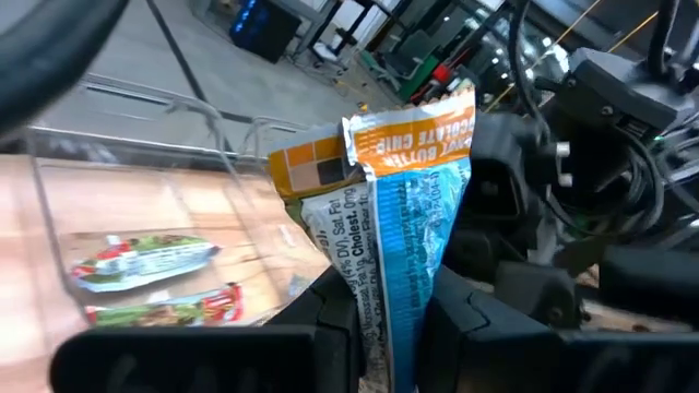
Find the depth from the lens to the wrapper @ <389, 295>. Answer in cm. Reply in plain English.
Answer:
Roughly 7.0 centimeters from the viewpoint.
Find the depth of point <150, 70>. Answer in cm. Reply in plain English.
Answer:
Roughly 213.4 centimeters from the viewpoint.
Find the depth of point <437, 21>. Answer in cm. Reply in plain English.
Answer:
Roughly 482.8 centimeters from the viewpoint.
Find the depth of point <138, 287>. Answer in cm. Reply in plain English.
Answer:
Roughly 30.7 centimeters from the viewpoint.
